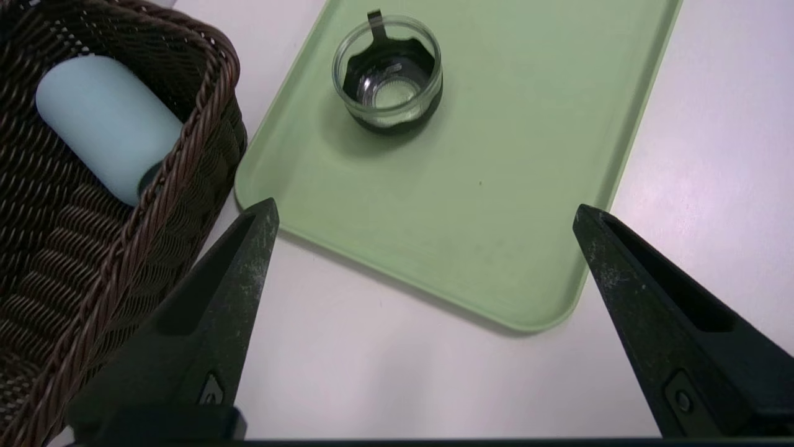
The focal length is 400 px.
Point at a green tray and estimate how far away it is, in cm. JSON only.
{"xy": [496, 186], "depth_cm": 29.2}
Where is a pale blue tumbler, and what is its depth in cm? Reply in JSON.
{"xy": [105, 127], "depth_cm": 26.6}
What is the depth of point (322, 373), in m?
0.283
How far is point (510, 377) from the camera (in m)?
0.260
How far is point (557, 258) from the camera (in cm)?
27.2
